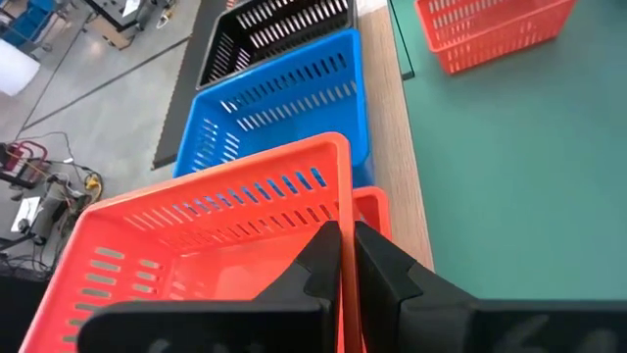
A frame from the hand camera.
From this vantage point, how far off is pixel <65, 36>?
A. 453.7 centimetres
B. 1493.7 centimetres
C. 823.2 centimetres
A. 453.7 centimetres
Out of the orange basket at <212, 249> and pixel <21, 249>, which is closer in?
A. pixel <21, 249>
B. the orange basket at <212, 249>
B. the orange basket at <212, 249>
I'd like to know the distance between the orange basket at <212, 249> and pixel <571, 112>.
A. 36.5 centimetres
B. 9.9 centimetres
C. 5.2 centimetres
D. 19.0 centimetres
A. 36.5 centimetres
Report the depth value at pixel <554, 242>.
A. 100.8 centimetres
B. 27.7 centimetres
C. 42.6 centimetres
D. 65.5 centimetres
B. 27.7 centimetres
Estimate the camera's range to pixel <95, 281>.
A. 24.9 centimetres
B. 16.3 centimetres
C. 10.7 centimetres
B. 16.3 centimetres
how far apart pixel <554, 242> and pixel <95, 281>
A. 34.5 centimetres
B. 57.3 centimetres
A. 34.5 centimetres
